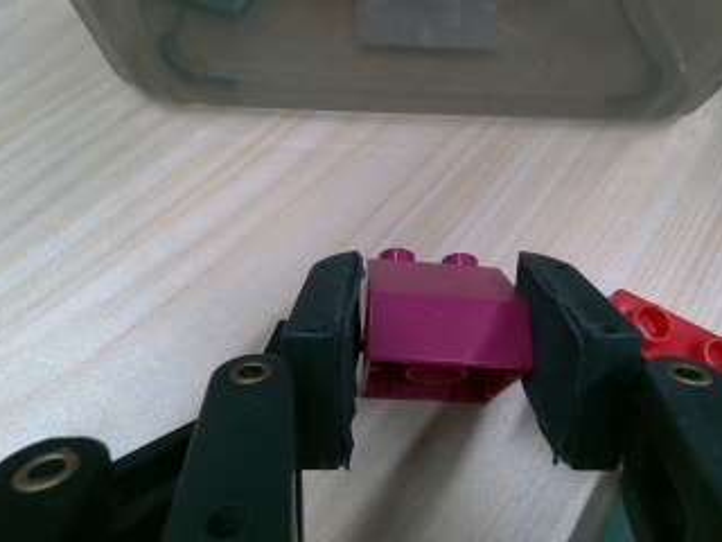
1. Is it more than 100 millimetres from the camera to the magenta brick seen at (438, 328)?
No.
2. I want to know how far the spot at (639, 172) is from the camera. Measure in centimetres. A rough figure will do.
15 centimetres.
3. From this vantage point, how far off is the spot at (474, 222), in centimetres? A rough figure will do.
14 centimetres.
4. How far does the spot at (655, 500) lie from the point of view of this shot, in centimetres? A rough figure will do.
6 centimetres.
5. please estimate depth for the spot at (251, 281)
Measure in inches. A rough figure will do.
5 inches.
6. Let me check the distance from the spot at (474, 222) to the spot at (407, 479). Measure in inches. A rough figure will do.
3 inches.
